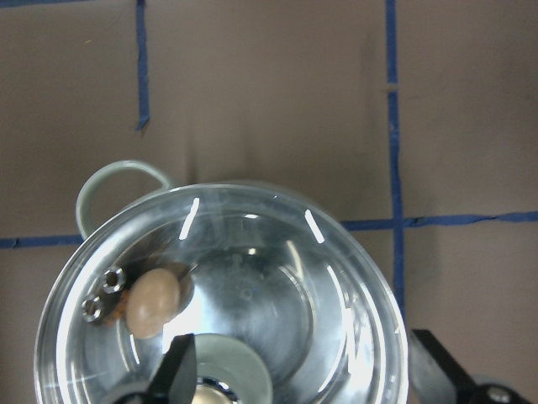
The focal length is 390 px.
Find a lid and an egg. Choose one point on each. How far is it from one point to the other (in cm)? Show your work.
Lid: pixel (245, 264), depth ≈ 34.6 cm
Egg: pixel (154, 296), depth ≈ 31.2 cm
Difference across the image ≈ 7.4 cm
Depth difference = 34.6 - 31.2 = 3.4 cm
Total distance = √(difference across the image² + depth difference²) = √(7.4² + 3.4²) = 8.1 cm
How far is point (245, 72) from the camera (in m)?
0.377
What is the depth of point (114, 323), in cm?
31.1
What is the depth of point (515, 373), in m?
0.376
